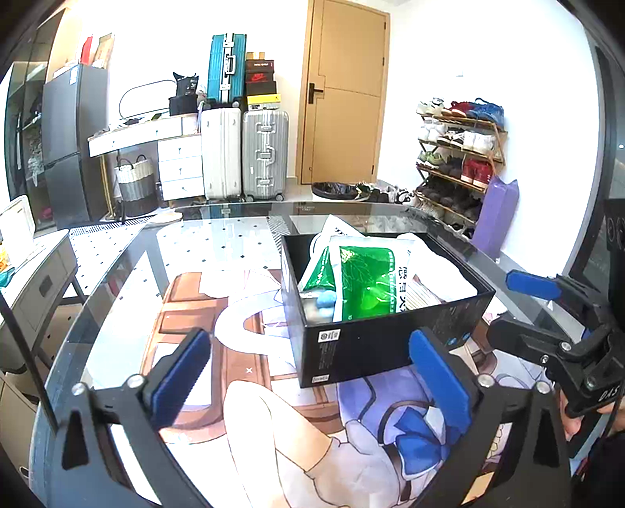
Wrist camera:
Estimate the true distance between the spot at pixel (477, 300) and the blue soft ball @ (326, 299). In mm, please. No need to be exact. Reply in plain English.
The direct distance between the spot at pixel (477, 300) and the blue soft ball @ (326, 299) works out to 129 millimeters.
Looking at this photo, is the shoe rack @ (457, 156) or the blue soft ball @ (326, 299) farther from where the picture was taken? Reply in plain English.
Out of the shoe rack @ (457, 156) and the blue soft ball @ (326, 299), the one further from the camera is the shoe rack.
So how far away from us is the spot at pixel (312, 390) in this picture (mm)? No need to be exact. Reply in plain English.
The spot at pixel (312, 390) has a depth from the camera of 167 millimeters.
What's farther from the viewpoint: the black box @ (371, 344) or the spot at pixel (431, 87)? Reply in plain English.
Of the pair the black box @ (371, 344) and the spot at pixel (431, 87), the one farther out is the spot at pixel (431, 87).
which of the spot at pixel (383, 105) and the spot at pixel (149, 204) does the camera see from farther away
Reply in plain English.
Given the spot at pixel (383, 105) and the spot at pixel (149, 204), the farther one from the lens is the spot at pixel (383, 105).
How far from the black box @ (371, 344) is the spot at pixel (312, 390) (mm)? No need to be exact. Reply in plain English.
The segment joining the spot at pixel (312, 390) and the black box @ (371, 344) has a length of 61 millimeters.
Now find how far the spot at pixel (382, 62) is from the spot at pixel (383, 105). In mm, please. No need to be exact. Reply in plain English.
The distance separating the spot at pixel (383, 105) and the spot at pixel (382, 62) is roughly 529 millimeters.
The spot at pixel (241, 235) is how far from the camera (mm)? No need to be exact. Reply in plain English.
The depth at the spot at pixel (241, 235) is 392 millimeters.
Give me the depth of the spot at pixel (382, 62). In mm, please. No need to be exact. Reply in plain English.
The depth of the spot at pixel (382, 62) is 1844 millimeters.
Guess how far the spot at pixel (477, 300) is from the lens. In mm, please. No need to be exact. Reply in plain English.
The estimated depth of the spot at pixel (477, 300) from the camera is 164 millimeters.
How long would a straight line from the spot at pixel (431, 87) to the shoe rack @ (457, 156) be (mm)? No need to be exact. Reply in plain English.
Straight-line distance, the spot at pixel (431, 87) to the shoe rack @ (457, 156): 783 millimeters.
